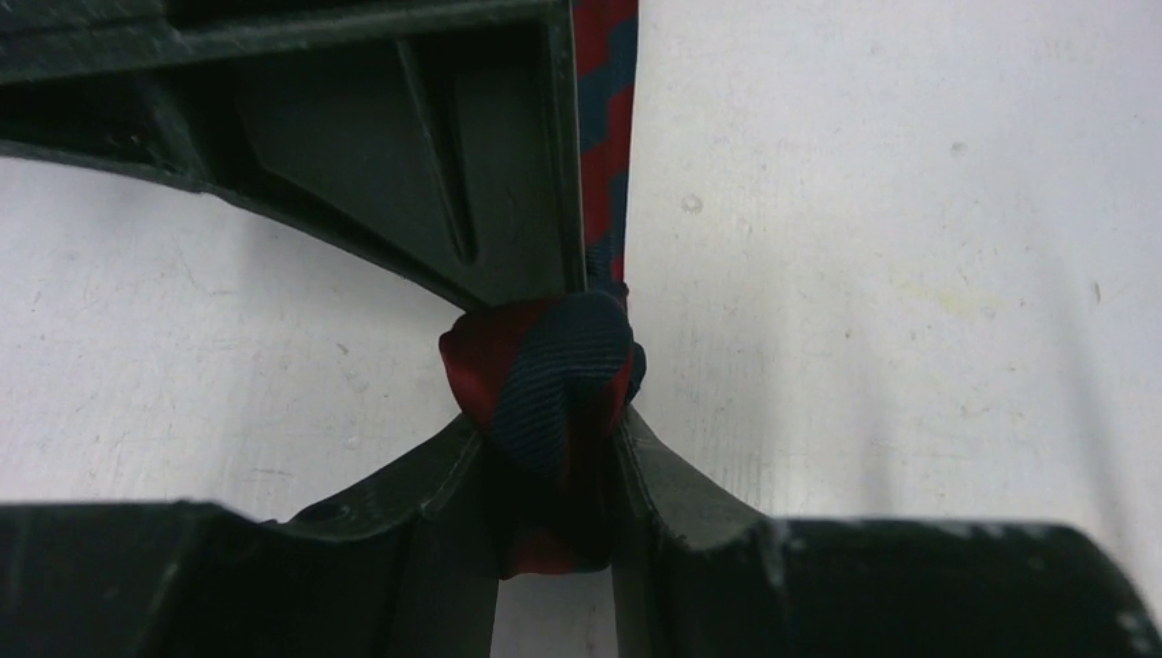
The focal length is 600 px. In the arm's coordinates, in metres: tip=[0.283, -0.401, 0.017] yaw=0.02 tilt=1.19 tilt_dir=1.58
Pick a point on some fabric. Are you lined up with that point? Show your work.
Fabric: at (543, 355)
Where the gripper would land if lowered vertically: (557, 403)
Error right in the picture ≈ -0.002 m
Error up in the picture ≈ 0.000 m
Picture right, in the arm's axes = (cos(yaw), sin(yaw)) = (cos(0.02), sin(0.02)) = (1.000, 0.020)
Picture up, in the arm's axes = (-sin(yaw), cos(yaw)) = (-0.020, 1.000)
Move = error right × picture right + error up × picture up = -0.002 × (1.000, 0.020) + 0.000 × (-0.020, 1.000) = (-0.002, 0.000) m
Goal = tip + move = (0.283, -0.401) + (-0.002, 0.000) = (0.281, -0.401) m
Distance to move = √((-0.002)² + 0.000²) = 0.002 m
Lined up (within 0.02 m)? 0.002 < 0.02, so yes
